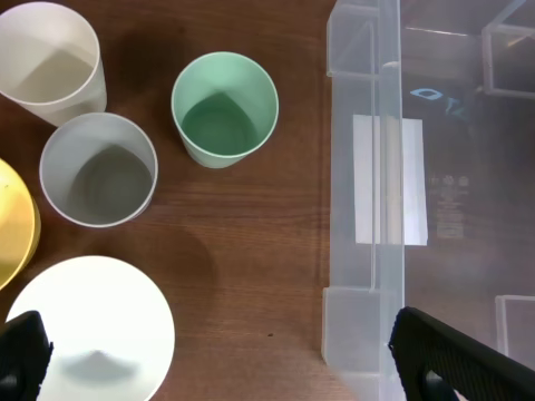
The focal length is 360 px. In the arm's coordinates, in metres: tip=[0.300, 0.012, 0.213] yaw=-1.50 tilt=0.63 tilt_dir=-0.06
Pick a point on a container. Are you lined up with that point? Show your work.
Container: pixel (454, 71)
Spot straight below the gripper: (197, 282)
Offset right in the image ~ 0.262 m
Offset up in the image ~ 0.216 m
Image right, in the arm's axes = (cos(yaw), sin(yaw)) = (cos(-1.50), sin(-1.50)) = (0.071, -0.997)
Image up, in the arm's axes = (-sin(yaw), cos(yaw)) = (0.997, 0.071)
Move = offset right * image right + offset up * image up = 0.262 * (0.071, -0.997) + 0.216 * (0.997, 0.071) = (0.234, -0.246) m
Goal = tip + move = (0.300, 0.012) + (0.234, -0.246) = (0.534, -0.234) m
Length of the move = sqrt(0.234**2 + (-0.246)**2) = 0.340 m
Lined up (within 0.02 m)? 0.340 >= 0.02, so no
